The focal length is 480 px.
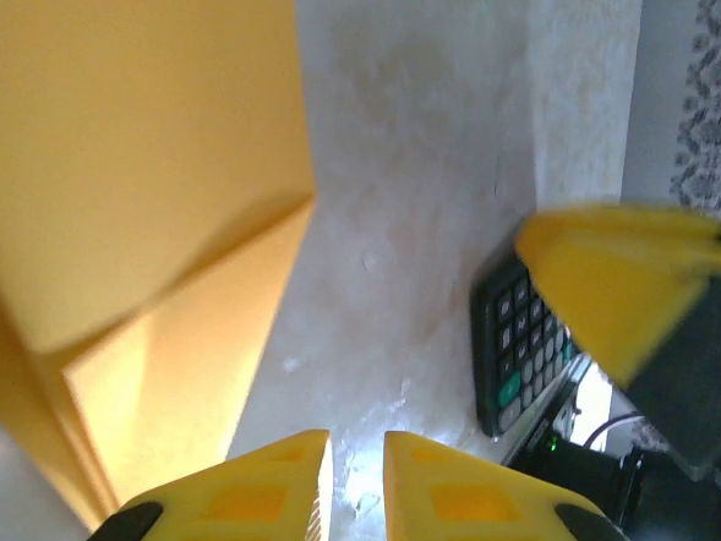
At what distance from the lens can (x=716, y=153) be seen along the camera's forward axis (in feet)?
1.699

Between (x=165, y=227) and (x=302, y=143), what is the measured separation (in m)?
0.053

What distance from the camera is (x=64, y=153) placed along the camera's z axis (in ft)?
0.331

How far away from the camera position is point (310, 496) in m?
0.065

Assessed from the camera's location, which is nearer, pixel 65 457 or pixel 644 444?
pixel 65 457

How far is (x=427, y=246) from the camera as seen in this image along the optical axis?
0.225 meters

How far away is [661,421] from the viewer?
4.86 inches

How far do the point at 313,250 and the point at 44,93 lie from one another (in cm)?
9.0

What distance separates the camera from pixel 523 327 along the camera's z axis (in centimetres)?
29.5

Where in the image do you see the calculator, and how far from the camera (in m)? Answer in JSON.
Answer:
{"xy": [522, 348], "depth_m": 0.300}

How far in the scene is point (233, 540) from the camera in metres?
0.058

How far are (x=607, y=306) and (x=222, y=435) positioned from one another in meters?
0.117

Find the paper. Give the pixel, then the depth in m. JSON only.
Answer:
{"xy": [130, 164], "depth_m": 0.112}

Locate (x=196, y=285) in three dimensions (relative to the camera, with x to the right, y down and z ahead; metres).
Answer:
(-0.045, 0.004, 0.132)

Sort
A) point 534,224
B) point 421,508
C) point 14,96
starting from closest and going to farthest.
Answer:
point 421,508, point 14,96, point 534,224

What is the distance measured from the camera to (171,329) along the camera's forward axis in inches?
5.03

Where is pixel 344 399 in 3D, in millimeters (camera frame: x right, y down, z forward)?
(-6, 53, 195)

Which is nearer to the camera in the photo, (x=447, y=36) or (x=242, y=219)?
(x=242, y=219)

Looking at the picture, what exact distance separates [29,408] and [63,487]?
2.3cm
